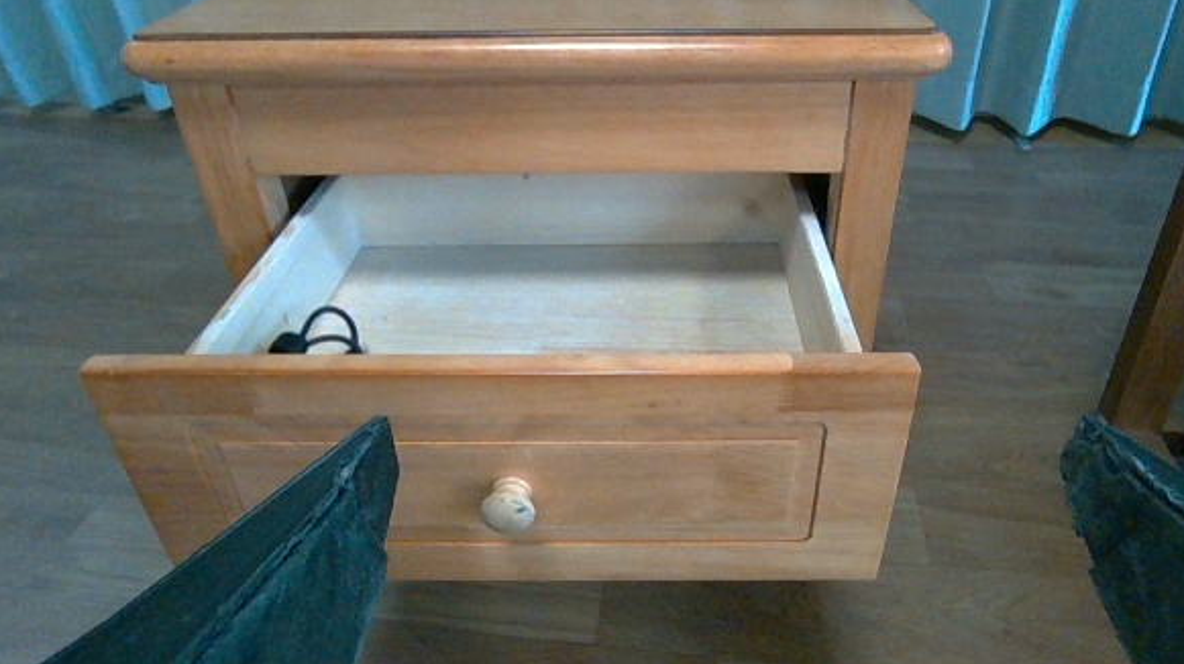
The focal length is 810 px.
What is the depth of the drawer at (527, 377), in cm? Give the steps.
True size: about 36.7 cm
Edges: (86, 380), (918, 375)
Size in the image = sqrt((918 - 86)^2 + (380 - 375)^2) = 832 px
Distance = focal length * true size / size in the image = 810 * 36.7 / 832 = 35.7 cm
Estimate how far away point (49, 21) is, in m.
1.617
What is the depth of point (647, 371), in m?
0.352
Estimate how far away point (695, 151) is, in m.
0.503
